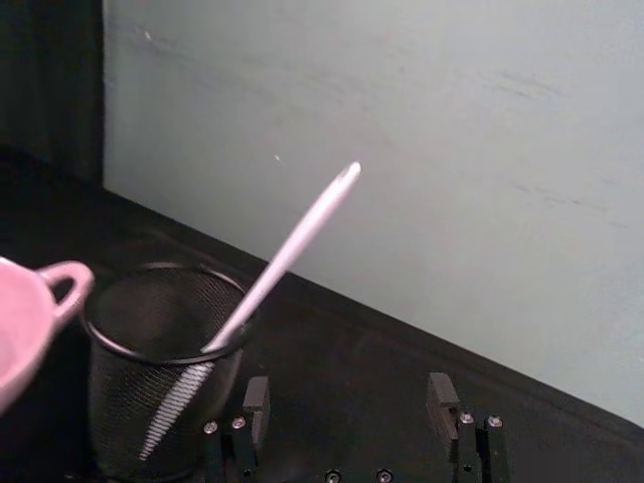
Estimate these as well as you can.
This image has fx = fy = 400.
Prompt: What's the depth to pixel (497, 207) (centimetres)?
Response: 66.4 cm

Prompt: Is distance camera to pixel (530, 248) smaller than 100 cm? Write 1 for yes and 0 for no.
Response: 1

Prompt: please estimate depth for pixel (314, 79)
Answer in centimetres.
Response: 69.6 cm

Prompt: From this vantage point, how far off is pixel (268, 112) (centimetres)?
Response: 74.4 cm

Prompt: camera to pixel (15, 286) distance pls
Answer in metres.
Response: 0.258 m

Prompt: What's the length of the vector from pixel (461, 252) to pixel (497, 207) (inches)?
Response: 3.9 in

